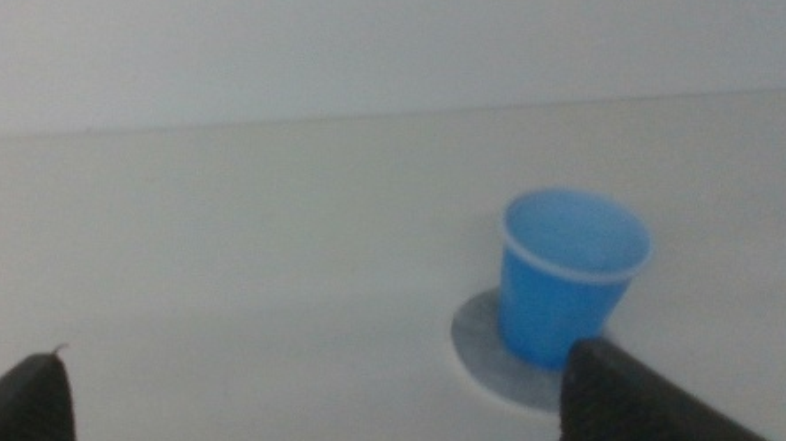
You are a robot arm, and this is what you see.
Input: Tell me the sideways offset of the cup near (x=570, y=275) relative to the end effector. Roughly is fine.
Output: 12 cm right
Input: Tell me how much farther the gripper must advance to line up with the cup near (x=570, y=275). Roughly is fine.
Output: approx. 22 cm
